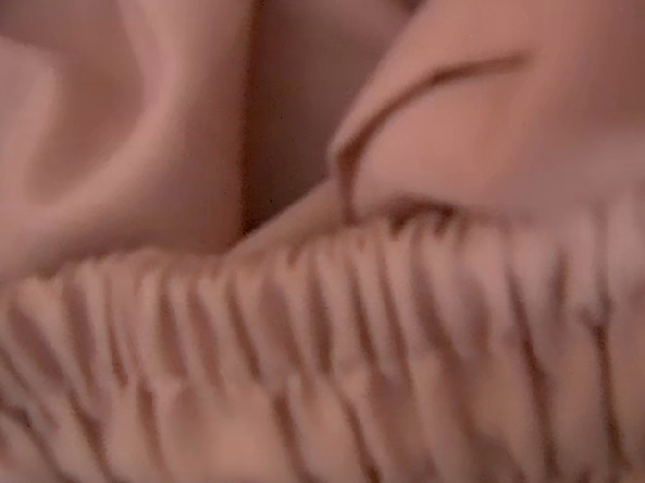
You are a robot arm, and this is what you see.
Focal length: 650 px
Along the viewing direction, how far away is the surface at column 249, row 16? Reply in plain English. From the viewpoint of this photo, the surface at column 249, row 16 is 7.7 cm away.
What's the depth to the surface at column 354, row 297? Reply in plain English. In this image, the depth of the surface at column 354, row 297 is roughly 6.9 cm.
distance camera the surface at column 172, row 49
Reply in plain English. The range from the camera to the surface at column 172, row 49 is 7.6 cm.
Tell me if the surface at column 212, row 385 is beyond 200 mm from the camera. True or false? false
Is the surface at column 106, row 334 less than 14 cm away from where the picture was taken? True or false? true
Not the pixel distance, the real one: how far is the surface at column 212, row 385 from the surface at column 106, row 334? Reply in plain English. Between the surface at column 212, row 385 and the surface at column 106, row 334, the distance is 1.3 cm.
